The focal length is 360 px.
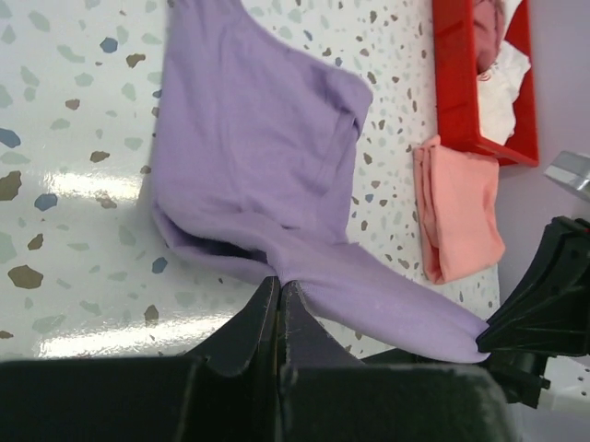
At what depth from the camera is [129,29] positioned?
1.044 ft

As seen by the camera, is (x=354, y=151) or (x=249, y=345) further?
(x=354, y=151)

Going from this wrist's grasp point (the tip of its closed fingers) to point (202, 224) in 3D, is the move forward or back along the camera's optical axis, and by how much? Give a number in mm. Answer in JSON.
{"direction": "forward", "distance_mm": 154}

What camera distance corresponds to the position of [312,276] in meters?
0.156

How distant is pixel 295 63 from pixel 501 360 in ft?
1.596

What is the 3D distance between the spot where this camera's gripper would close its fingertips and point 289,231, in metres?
0.226

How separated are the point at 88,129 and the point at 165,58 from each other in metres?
0.102

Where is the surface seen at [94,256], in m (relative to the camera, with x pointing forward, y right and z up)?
(0.289, -0.167, -0.026)

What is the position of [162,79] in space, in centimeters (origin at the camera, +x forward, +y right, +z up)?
(33.4, -13.0, 13.5)

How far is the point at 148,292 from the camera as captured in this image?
0.314m

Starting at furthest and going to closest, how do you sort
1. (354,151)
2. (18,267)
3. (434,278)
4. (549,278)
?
1. (434,278)
2. (354,151)
3. (549,278)
4. (18,267)

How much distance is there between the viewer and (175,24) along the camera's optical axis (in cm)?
34.4

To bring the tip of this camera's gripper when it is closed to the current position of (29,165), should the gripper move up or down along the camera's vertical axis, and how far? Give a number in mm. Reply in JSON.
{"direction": "up", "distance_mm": 68}

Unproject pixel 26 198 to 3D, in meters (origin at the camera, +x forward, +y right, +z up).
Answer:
(0.263, -0.204, 0.019)

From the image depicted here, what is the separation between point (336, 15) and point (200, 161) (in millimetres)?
316

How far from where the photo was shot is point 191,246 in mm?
311

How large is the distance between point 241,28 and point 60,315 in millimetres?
328

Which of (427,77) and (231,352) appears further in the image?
(427,77)

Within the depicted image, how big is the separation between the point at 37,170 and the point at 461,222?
1.909 ft

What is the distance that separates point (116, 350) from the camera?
294 mm

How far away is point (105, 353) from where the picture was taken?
289 mm

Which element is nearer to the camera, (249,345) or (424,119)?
(249,345)

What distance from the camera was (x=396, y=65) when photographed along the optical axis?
580 mm

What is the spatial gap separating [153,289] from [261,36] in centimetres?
29.7

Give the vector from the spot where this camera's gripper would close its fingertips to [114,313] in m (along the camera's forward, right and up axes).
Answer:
(0.147, -0.146, -0.050)

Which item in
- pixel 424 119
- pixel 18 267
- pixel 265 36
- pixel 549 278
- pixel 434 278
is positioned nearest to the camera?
pixel 18 267

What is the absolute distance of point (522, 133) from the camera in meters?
0.772
